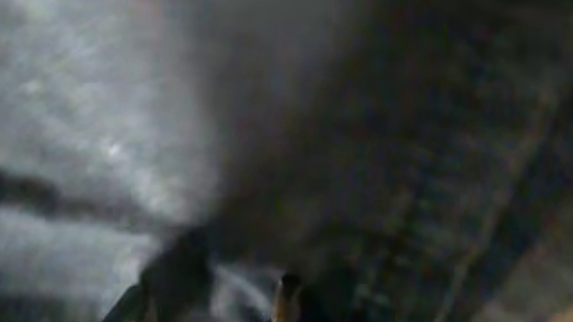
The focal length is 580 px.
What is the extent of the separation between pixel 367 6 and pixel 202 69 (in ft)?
0.087

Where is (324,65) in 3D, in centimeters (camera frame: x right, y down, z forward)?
(0.5, -1.4, 8.7)

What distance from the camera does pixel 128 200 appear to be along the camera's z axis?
3.84 inches

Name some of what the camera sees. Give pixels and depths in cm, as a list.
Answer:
- shorts (4, 65): 9.5 cm

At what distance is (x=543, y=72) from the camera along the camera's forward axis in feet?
0.274

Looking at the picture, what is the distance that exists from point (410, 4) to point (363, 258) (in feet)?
0.130

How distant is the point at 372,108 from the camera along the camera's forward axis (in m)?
0.088

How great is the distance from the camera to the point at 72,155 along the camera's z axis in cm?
9.7

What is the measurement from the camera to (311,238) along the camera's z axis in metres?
0.095

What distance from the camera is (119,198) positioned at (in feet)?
0.320

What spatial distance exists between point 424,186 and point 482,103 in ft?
0.048

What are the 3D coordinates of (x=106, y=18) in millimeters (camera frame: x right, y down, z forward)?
(-29, -23, 89)

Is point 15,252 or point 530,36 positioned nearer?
point 530,36

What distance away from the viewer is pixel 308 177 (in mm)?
93

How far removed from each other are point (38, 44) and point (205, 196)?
38 millimetres

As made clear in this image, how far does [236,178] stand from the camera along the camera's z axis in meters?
0.093
